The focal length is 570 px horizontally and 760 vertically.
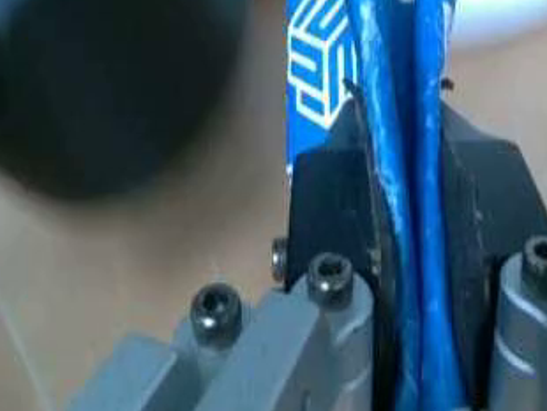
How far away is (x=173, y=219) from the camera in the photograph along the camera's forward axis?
1.615 ft

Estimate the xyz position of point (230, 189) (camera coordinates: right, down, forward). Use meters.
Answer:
(-0.035, -0.011, 0.483)

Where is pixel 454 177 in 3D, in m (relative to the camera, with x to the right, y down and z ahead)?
(0.033, -0.004, 0.102)

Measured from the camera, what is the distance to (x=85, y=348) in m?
0.452

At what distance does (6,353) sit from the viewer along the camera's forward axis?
0.483m

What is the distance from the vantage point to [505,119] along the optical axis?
0.412 metres

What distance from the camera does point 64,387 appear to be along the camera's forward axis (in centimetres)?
43.8

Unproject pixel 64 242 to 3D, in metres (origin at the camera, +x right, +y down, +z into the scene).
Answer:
(-0.185, 0.023, 0.536)

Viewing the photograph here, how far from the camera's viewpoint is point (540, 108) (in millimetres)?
403

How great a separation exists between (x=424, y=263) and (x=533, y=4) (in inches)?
14.57

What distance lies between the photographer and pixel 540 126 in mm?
394

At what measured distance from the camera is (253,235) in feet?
1.464

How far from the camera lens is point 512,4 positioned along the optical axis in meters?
0.405
